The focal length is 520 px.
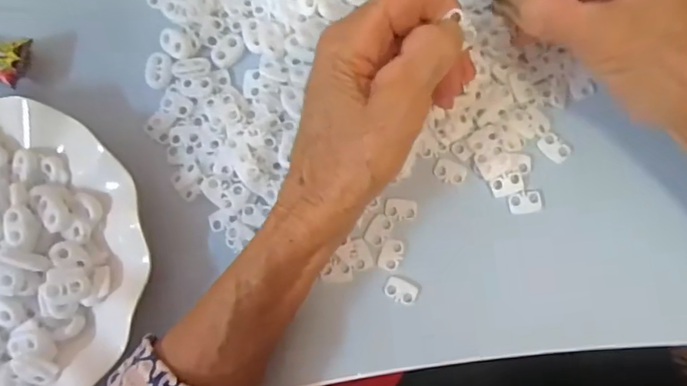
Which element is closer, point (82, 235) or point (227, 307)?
point (227, 307)

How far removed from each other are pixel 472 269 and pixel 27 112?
26.7 cm

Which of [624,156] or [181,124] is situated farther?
[181,124]

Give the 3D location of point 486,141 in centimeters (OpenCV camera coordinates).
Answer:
(8.2, -2.9, 29.4)

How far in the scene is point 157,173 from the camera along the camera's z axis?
0.311 meters

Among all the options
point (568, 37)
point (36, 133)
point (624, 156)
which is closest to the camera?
point (568, 37)

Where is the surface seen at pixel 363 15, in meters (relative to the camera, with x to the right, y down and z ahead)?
(0.009, -0.076, 0.227)

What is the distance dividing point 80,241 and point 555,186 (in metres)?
0.265

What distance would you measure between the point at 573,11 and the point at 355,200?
0.128 metres

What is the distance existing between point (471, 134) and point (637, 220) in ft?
0.341

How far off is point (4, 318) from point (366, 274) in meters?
0.192

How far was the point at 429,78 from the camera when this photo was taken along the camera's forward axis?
0.218 metres

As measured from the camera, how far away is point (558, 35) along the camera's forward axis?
23.2 centimetres

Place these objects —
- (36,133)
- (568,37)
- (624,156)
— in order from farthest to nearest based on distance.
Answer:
(36,133), (624,156), (568,37)

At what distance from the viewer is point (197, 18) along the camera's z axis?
326 millimetres

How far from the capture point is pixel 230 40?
32.2 centimetres

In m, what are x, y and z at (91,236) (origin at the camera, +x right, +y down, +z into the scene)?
(-0.139, 0.024, 0.298)

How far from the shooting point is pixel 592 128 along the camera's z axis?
0.942 feet

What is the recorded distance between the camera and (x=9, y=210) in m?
0.294

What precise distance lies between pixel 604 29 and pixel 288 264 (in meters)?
0.175

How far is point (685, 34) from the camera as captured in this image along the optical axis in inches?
8.43

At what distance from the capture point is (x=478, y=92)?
11.63 inches

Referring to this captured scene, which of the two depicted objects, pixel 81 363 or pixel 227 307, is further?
pixel 81 363
